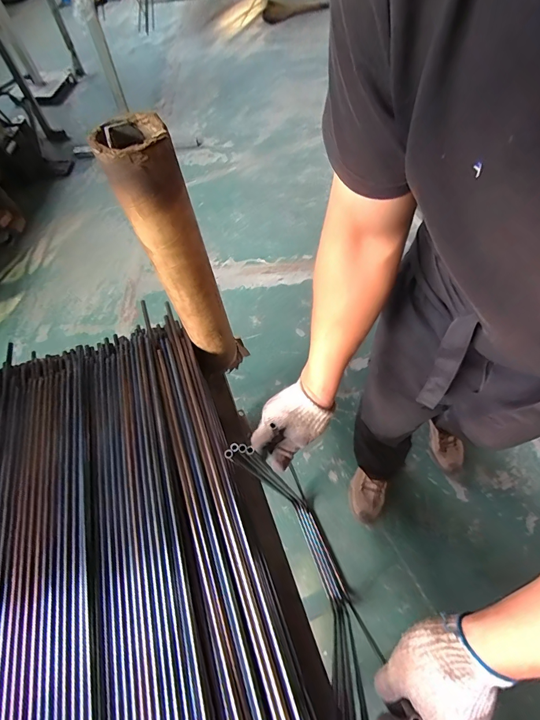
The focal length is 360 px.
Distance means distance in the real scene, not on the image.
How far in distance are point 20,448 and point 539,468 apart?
4.912ft

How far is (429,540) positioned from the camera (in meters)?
1.110

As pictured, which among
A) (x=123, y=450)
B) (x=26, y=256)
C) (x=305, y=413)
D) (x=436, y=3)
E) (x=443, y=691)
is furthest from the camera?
(x=26, y=256)

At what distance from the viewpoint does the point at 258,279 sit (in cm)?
169.1

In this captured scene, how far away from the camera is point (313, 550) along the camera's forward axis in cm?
112.7

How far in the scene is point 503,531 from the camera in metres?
1.115

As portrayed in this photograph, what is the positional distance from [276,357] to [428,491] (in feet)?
2.384

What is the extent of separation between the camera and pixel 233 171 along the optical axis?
215.0 cm

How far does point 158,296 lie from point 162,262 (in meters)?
1.251

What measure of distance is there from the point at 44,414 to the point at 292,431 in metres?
0.501

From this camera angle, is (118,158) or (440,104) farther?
(118,158)

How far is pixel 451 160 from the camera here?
9.50 inches

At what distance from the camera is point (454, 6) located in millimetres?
180

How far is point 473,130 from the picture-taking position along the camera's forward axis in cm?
22.3

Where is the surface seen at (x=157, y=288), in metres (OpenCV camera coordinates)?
(-0.558, -0.357, 1.766)

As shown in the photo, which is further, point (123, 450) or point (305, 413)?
point (123, 450)

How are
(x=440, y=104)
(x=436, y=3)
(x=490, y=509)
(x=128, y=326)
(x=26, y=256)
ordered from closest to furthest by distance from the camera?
1. (x=436, y=3)
2. (x=440, y=104)
3. (x=490, y=509)
4. (x=128, y=326)
5. (x=26, y=256)

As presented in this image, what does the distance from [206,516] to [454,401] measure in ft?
1.749

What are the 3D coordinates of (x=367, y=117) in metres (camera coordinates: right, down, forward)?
(0.075, -0.185, 0.271)

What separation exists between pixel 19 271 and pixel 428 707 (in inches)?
90.50

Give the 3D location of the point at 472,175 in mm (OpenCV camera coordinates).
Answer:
(137, -125, 241)

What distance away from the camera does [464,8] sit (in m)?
0.181

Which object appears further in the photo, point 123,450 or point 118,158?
point 123,450
